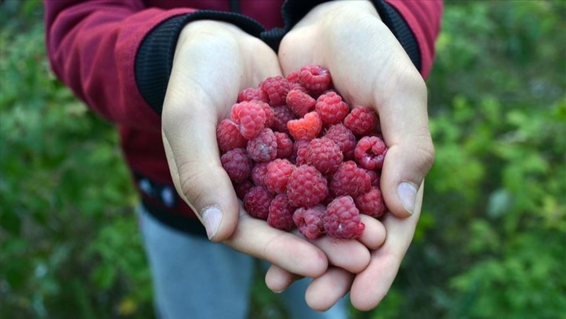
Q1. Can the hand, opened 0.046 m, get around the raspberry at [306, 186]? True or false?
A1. true

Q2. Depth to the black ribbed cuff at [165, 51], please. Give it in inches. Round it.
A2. 19 in from the camera.

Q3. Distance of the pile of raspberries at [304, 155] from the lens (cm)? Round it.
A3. I'd estimate 45 cm.

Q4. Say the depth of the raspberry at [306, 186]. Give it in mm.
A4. Around 430 mm.

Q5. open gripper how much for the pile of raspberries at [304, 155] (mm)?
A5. Looks like 90 mm.

